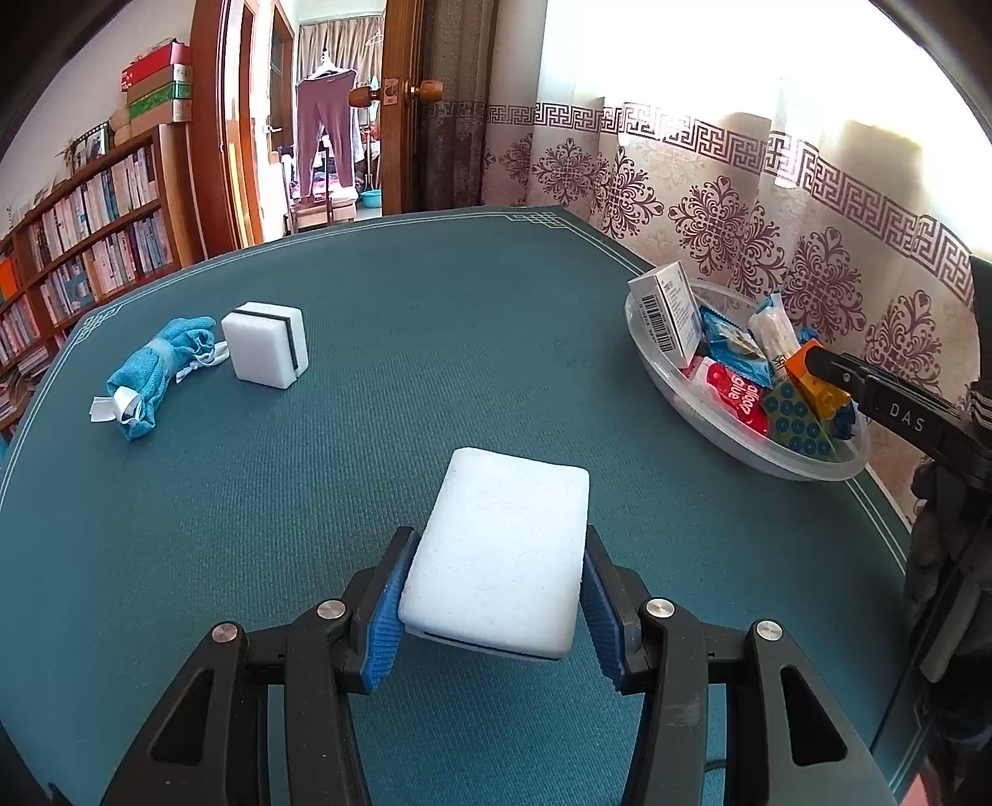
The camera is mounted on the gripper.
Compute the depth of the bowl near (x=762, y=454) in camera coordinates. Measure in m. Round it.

0.17 m, roughly.

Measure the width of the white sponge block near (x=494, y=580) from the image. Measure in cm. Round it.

Looks like 4 cm.

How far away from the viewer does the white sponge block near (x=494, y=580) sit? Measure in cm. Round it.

Roughly 9 cm from the viewpoint.

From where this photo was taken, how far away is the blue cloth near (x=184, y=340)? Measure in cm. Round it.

Its depth is about 19 cm.

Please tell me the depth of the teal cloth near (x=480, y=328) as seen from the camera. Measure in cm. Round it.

Roughly 27 cm.

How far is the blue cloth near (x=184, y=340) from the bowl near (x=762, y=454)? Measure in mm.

The distance is about 366 mm.

